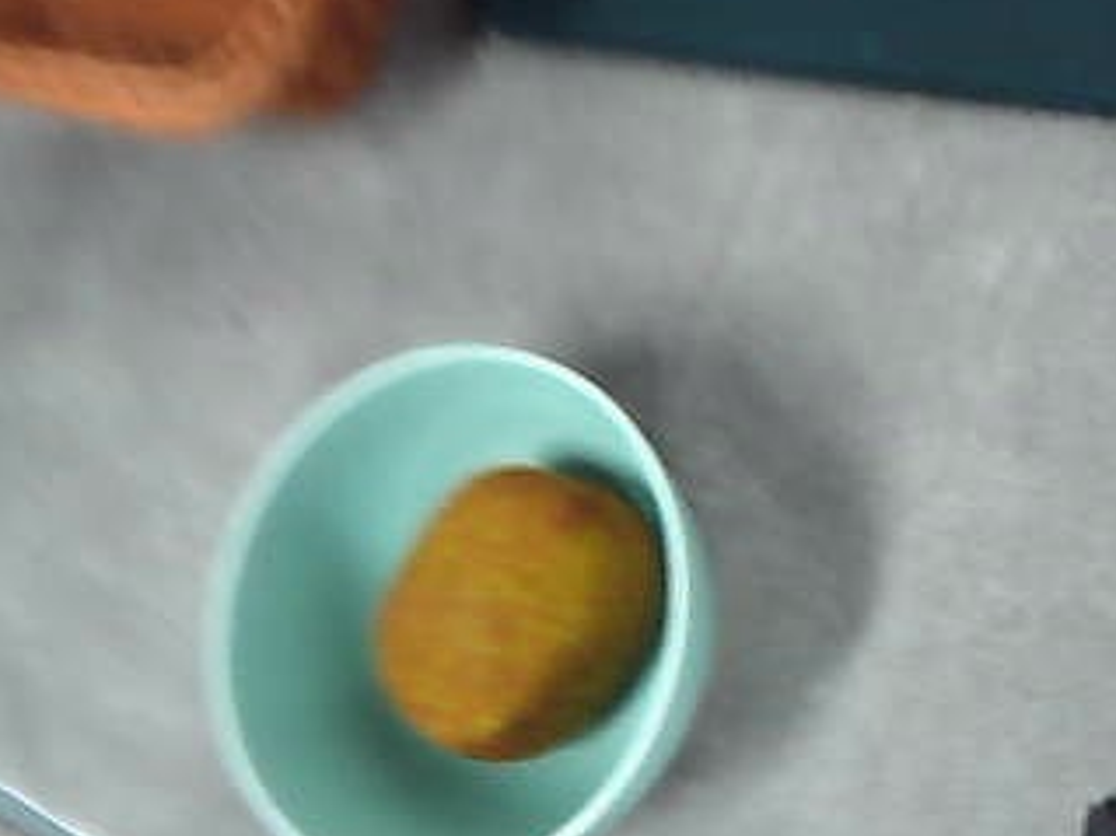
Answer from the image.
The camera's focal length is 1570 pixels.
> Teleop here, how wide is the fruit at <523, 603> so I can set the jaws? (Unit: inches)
2.3
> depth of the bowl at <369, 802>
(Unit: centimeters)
36.3
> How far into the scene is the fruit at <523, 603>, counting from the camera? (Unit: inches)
13.5
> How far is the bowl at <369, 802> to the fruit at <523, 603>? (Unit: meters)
0.062
